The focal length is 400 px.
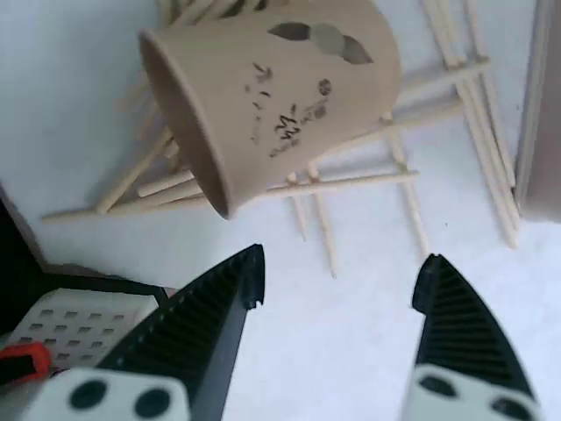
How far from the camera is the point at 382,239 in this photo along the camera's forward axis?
23.4 centimetres

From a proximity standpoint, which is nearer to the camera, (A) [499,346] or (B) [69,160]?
(A) [499,346]

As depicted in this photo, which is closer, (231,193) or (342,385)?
(231,193)

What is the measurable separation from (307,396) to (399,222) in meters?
0.120

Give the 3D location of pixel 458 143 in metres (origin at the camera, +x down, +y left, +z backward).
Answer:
(-0.036, -0.106, -0.232)

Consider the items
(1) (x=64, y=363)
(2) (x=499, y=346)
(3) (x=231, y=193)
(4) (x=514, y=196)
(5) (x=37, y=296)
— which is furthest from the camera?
(4) (x=514, y=196)

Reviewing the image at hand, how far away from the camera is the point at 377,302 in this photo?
0.242 m

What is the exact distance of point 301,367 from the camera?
0.241 m

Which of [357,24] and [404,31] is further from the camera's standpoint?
[404,31]

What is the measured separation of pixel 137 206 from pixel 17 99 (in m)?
0.072

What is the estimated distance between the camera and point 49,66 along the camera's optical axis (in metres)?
0.184

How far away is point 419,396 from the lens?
0.240 feet

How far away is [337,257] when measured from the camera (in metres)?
0.231

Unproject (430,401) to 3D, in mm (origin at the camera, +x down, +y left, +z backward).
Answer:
(35, -28, -72)

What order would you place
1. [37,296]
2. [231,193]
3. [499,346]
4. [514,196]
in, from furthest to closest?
[514,196], [37,296], [231,193], [499,346]

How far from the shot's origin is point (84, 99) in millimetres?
190

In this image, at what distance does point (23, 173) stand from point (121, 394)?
158 mm

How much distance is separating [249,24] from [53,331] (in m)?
0.158

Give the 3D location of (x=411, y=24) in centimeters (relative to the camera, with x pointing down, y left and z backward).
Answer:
(-9.6, -7.3, -21.4)

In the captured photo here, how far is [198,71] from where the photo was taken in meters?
0.124

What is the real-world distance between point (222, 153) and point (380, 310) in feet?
0.536

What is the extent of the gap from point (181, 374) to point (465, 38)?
22.6cm

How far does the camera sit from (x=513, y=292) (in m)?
0.260
